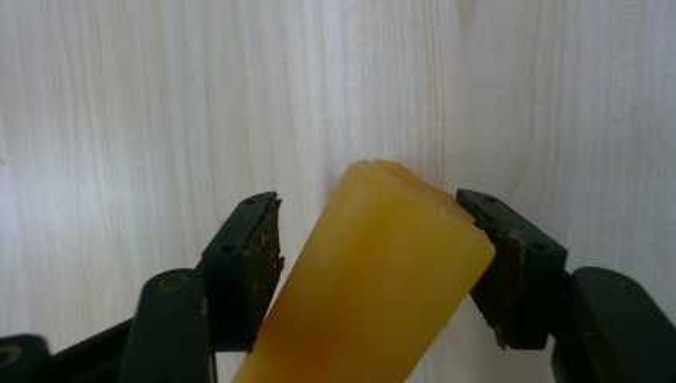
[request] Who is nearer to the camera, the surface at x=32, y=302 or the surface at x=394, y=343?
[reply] surface at x=394, y=343
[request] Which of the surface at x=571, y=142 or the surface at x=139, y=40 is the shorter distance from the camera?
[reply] surface at x=571, y=142
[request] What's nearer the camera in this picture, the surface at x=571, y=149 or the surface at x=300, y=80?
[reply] surface at x=571, y=149
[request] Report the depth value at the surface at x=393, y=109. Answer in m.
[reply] 0.129
